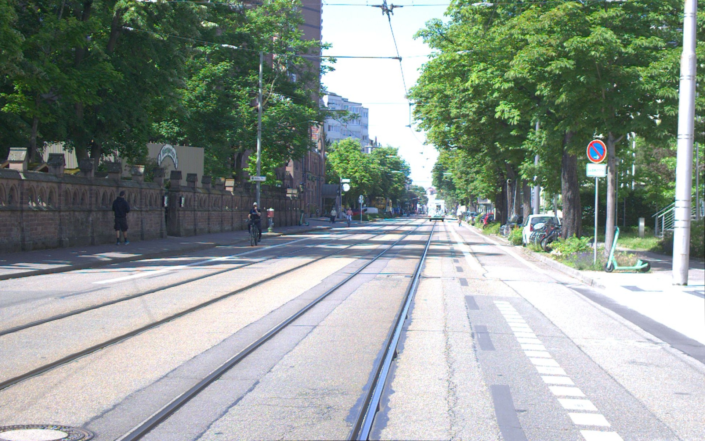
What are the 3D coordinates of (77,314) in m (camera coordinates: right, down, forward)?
(-3.53, 1.26, 16.32)

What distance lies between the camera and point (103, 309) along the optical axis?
1698 cm

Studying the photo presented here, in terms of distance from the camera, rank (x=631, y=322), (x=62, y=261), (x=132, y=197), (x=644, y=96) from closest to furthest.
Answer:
(x=631, y=322) < (x=62, y=261) < (x=644, y=96) < (x=132, y=197)

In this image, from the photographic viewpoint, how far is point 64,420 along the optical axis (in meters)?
8.45

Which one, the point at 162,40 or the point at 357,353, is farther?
the point at 162,40

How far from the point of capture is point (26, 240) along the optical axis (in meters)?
34.2

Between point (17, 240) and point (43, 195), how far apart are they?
119 inches

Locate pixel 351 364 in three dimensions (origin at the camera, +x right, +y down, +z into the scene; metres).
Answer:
(0.01, 1.37, 11.68)

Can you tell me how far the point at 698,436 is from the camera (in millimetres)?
8583

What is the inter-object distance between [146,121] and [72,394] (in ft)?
160

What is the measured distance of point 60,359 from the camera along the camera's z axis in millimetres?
11635

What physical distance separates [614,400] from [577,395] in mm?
314

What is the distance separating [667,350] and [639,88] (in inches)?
767

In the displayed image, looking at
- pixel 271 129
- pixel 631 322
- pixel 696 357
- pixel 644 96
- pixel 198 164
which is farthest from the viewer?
pixel 271 129

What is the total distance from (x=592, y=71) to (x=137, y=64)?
2319 cm

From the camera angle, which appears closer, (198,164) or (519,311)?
(519,311)

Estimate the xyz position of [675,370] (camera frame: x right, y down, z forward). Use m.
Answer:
(3.17, 1.49, 12.25)

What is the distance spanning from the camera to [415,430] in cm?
843

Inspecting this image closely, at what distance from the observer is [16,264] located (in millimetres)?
27183

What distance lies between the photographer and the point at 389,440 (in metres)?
8.12

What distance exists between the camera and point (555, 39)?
108 feet

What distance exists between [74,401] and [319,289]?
1262cm
